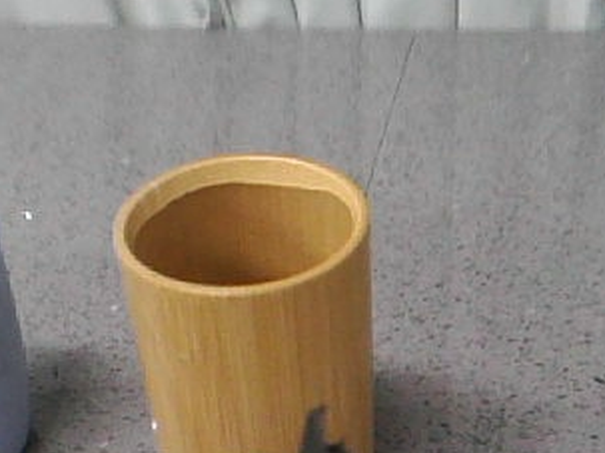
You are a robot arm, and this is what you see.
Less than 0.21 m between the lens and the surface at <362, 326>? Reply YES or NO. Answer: NO
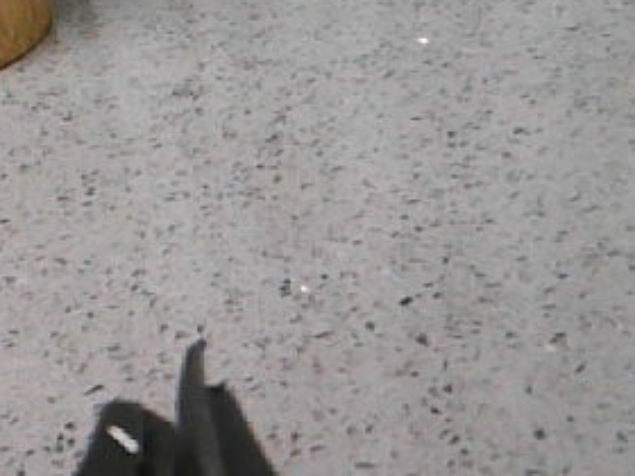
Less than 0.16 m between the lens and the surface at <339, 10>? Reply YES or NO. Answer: NO
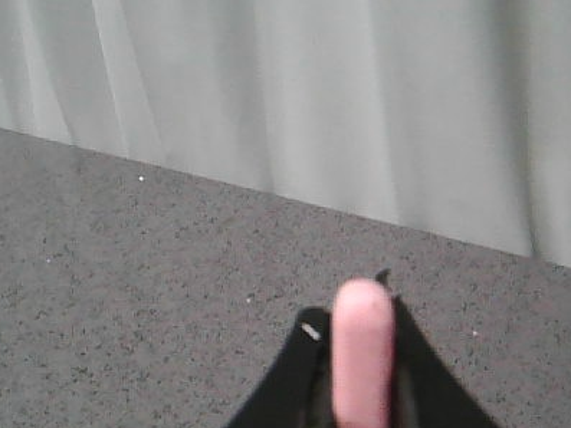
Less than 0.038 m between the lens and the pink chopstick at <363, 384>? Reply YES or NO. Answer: NO
